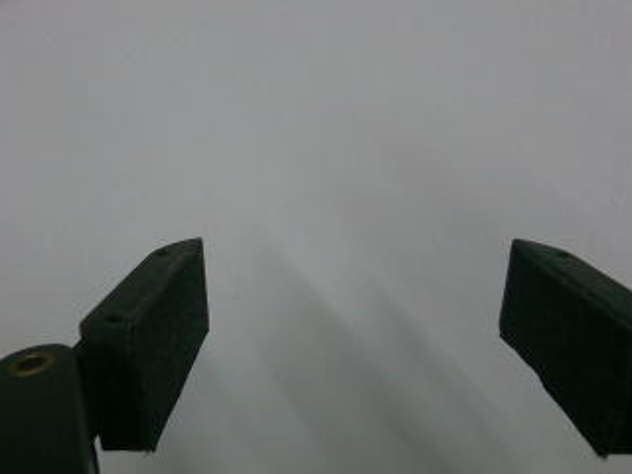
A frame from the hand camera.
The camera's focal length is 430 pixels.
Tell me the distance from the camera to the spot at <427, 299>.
~13.9 centimeters.
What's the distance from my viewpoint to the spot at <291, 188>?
~15.5 centimeters.
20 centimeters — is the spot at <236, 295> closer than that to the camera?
Yes.
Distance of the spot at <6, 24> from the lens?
~18.2 centimeters.
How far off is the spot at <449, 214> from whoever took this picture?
~15.6 centimeters.
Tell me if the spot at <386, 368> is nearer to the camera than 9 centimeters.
No.
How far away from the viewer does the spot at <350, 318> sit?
~13.4 centimeters.
